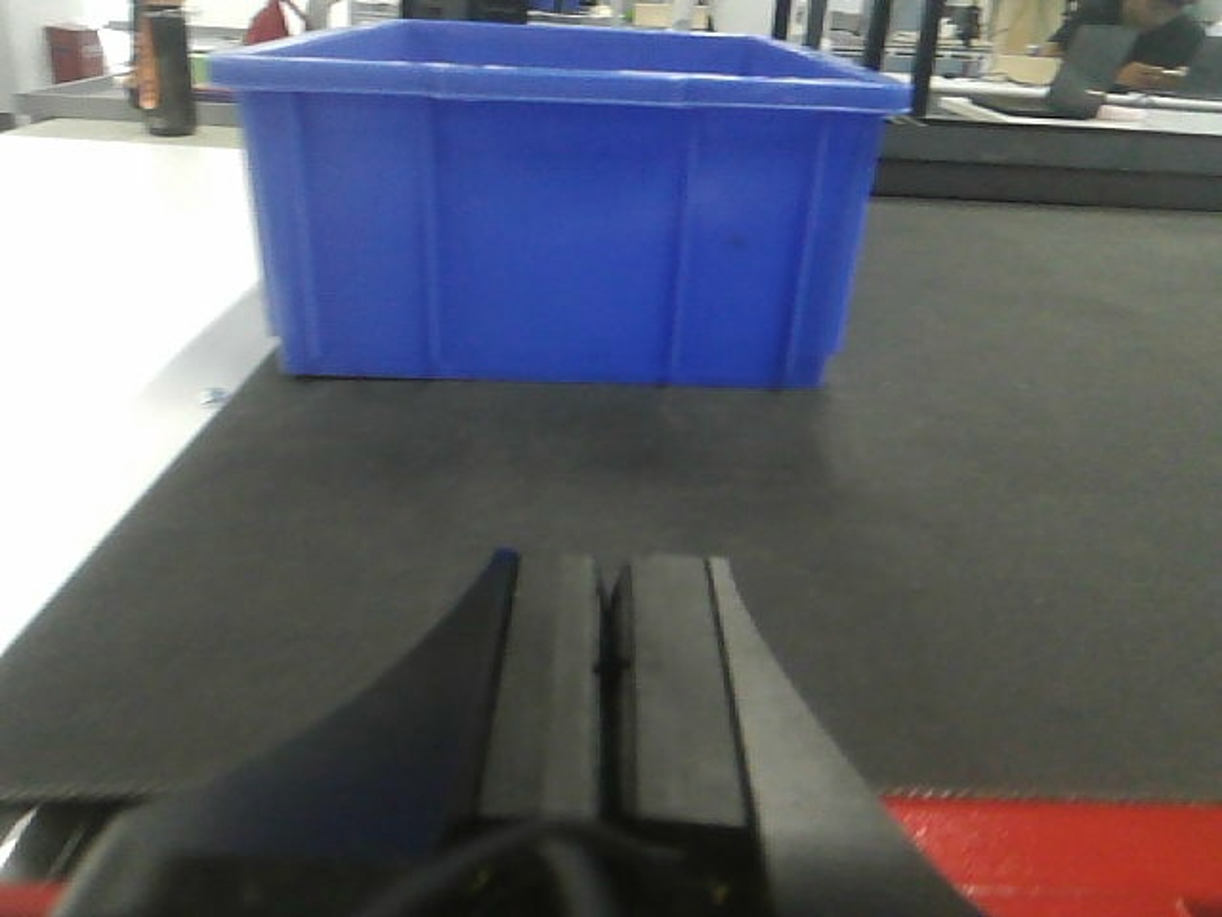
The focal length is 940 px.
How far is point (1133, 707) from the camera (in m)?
0.314
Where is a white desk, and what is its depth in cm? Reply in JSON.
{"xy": [96, 325], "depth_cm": 63.7}
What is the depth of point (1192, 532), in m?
0.422
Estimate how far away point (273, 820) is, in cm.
6.4
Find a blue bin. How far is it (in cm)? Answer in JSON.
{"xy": [556, 213], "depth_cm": 49.2}
